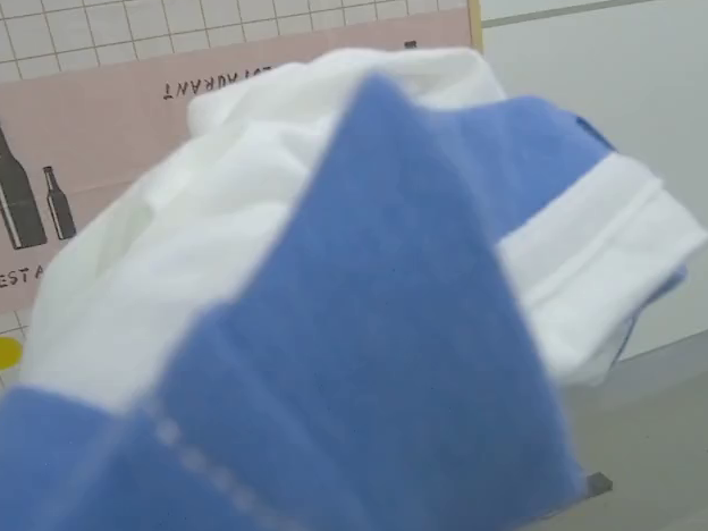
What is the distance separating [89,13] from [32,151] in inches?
7.60

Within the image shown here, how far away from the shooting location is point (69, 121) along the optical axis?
26.78 inches

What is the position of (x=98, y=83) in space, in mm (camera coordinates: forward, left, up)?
(679, 333, 238)

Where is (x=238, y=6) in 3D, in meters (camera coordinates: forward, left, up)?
(0.714, 0.154, 0.350)

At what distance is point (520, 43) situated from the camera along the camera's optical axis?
1082 mm

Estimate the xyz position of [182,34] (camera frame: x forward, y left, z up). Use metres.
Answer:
(0.698, 0.227, 0.307)

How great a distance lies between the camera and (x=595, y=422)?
51.30 inches

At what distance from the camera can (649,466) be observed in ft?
3.864

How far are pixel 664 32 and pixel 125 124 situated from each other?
110.8cm

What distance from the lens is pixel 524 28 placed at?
1.078 metres

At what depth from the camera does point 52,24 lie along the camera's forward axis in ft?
2.099

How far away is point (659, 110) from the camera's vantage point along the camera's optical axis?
1235mm

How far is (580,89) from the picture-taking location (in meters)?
1.153

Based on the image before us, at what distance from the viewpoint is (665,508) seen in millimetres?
1067
